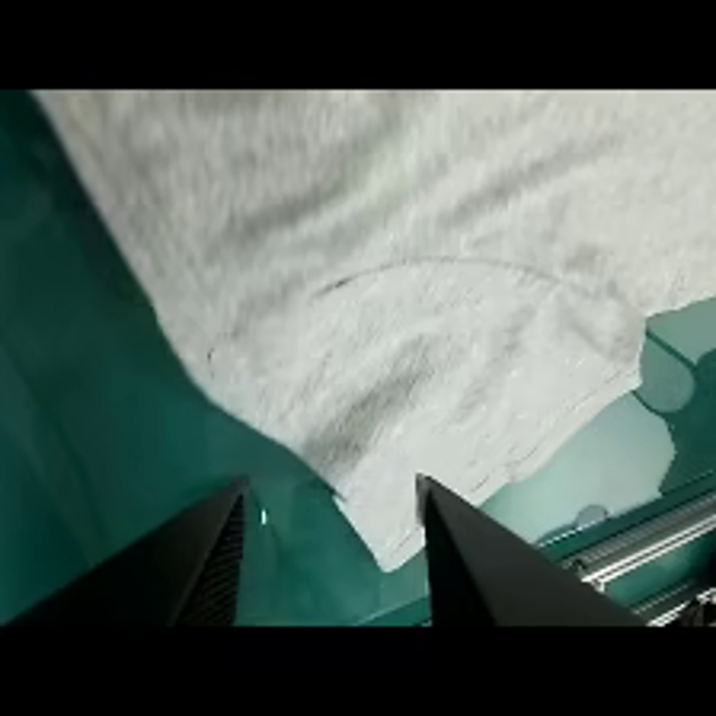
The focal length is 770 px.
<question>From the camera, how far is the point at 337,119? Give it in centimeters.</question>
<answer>21.5 centimeters</answer>
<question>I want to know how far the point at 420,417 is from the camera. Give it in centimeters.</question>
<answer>31.7 centimeters</answer>
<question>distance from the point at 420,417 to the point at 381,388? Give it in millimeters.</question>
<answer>31 millimeters</answer>
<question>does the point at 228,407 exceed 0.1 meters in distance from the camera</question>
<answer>yes</answer>
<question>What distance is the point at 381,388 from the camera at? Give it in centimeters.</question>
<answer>29.5 centimeters</answer>
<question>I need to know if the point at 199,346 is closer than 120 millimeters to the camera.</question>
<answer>no</answer>
